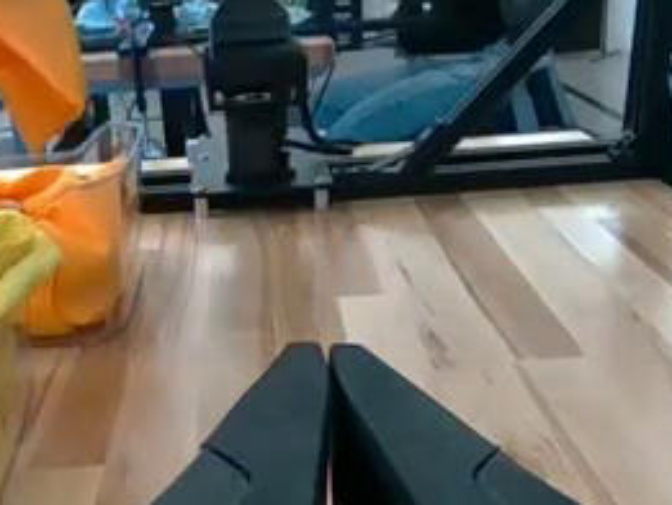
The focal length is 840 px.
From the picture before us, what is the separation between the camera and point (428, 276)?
59.3cm

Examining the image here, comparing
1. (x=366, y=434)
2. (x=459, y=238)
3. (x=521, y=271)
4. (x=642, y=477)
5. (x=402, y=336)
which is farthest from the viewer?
(x=459, y=238)

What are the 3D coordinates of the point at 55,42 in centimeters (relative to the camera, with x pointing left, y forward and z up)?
(15.5, 44.5, 11.6)

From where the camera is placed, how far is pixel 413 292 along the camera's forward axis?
57.1cm

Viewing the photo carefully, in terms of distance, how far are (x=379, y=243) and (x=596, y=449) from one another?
0.934 ft

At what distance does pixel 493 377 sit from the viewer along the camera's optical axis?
0.470m

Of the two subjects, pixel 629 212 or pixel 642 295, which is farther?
pixel 629 212

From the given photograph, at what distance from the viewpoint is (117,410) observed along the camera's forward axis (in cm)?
44.5

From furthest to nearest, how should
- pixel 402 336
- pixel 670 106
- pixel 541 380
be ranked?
pixel 670 106 > pixel 402 336 > pixel 541 380

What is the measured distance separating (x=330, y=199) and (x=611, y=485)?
41.7 cm

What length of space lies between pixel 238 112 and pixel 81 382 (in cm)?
32.5

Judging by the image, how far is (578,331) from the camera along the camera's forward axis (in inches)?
20.26

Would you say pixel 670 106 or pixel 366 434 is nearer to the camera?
pixel 366 434

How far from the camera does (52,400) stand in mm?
455

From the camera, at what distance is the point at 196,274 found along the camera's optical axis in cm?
61.0

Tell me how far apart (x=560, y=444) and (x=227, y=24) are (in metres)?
0.433

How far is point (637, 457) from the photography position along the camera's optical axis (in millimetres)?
402

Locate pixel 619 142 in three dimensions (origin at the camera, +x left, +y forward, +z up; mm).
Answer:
(-255, 784, 100)

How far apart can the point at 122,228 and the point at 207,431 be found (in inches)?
6.86

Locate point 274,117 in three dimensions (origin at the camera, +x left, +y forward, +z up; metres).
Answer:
(0.056, 0.726, 0.118)

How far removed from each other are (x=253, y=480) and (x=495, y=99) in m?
0.715

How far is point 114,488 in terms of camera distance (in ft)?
1.258
